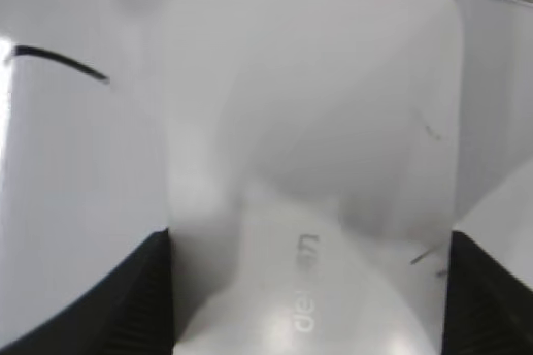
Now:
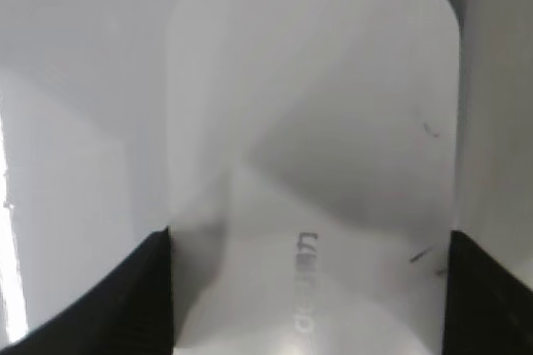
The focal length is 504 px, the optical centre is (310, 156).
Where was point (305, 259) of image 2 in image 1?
moved
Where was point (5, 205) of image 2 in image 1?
out of view
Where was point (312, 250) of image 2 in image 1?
moved
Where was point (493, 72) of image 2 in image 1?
out of view
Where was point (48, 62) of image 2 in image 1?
out of view
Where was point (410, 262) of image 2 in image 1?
moved
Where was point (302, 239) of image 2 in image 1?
moved
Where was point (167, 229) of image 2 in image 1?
on the gripper
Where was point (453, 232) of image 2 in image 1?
on the gripper
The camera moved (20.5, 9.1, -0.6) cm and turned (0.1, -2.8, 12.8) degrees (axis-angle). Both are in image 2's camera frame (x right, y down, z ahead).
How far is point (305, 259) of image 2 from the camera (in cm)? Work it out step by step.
Same point in image 1: it moved, so can't triangulate
Depth by eye ≈ 11.0 cm
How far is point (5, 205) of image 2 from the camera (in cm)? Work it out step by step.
Same point in image 1: out of view, so can't triangulate
Depth by eye ≈ 16.2 cm
